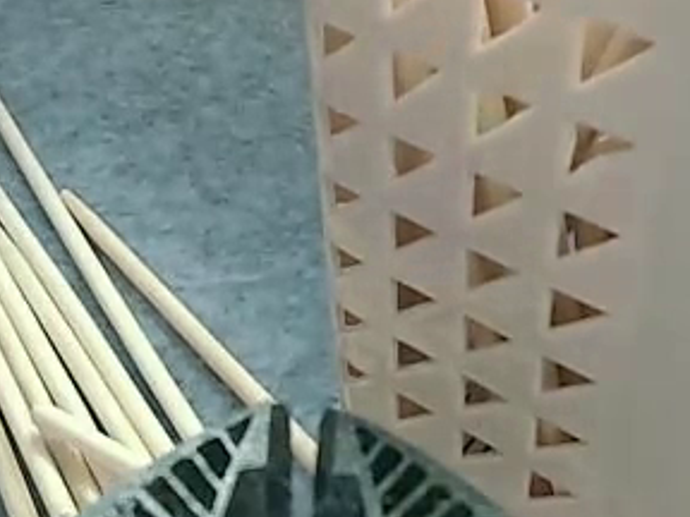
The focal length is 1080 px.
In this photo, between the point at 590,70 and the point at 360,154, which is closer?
the point at 590,70

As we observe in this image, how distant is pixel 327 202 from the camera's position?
194 millimetres

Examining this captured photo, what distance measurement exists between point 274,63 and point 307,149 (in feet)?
0.18

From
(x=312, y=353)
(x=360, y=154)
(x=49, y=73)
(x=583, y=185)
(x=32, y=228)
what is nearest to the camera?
(x=583, y=185)

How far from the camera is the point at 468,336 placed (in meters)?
0.19

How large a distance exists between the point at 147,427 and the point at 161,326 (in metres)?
0.04

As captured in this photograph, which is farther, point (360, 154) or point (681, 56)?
point (360, 154)

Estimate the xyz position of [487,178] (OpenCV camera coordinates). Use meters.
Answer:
(0.021, -0.012, 0.161)

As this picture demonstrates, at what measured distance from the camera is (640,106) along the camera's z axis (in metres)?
0.14

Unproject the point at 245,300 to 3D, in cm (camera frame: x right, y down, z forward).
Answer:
(-2.6, 1.1, 28.6)

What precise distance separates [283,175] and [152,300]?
2.55 inches

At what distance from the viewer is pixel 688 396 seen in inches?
6.26

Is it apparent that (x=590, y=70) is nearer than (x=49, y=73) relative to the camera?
Yes

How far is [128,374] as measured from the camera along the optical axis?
0.879 feet

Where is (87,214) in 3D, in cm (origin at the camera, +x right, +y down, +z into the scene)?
(-7.3, -1.3, 30.9)

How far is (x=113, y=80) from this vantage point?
0.37 metres

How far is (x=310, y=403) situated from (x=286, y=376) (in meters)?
0.01

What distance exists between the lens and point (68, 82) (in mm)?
370

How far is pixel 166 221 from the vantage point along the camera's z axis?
0.31 meters

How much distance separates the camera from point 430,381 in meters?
0.20

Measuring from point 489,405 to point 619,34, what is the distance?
0.268 feet

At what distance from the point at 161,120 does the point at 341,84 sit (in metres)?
0.19

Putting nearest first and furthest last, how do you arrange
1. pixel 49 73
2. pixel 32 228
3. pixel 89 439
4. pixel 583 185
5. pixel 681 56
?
pixel 681 56
pixel 583 185
pixel 89 439
pixel 32 228
pixel 49 73
